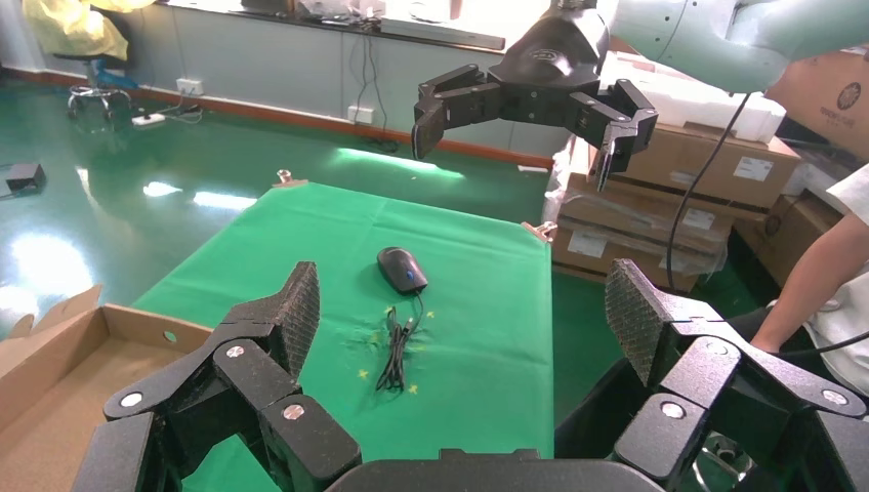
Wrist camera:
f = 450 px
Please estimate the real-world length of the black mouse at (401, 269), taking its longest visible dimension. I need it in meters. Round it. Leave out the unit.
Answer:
0.10
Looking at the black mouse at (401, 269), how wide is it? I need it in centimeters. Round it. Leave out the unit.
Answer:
6
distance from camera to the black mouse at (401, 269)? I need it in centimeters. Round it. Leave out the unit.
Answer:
73
